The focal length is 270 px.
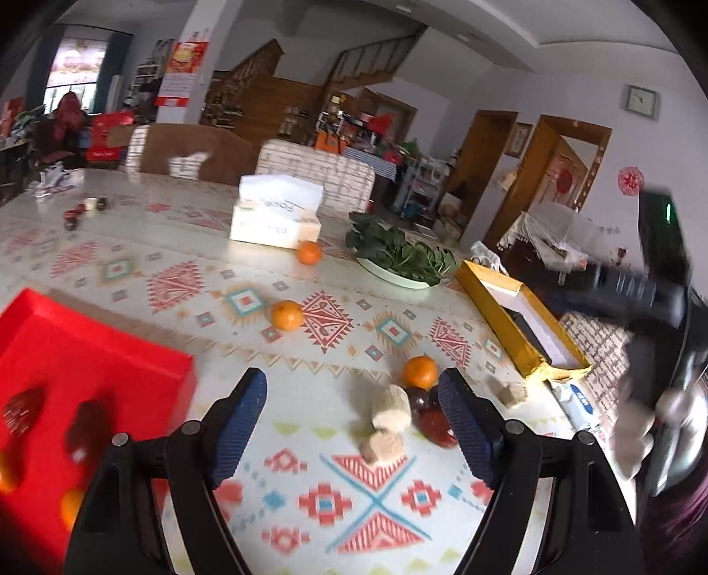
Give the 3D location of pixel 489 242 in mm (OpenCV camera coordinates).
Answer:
(1475, -610, 2652)

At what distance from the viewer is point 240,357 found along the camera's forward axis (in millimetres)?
231

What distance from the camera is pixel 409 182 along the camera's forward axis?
3.762 meters

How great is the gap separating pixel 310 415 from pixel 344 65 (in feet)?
17.145

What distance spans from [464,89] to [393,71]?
1.261 meters

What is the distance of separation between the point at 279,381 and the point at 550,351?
1.761ft

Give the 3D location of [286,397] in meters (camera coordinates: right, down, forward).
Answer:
(-0.056, 0.084, 0.216)

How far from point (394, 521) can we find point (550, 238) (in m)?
1.711

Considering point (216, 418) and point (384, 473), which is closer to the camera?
point (216, 418)

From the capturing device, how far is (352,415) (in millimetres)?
224

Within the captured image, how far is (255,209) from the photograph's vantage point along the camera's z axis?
1.218 feet

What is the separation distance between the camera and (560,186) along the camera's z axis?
2.252 meters

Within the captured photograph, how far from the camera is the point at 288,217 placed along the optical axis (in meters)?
0.393

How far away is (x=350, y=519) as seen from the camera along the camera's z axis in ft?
0.475

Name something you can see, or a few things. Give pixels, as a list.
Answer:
- wall clock [642,102]

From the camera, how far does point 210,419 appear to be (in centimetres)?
7.3

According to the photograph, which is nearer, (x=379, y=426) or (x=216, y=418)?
(x=216, y=418)

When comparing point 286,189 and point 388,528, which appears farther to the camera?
point 286,189
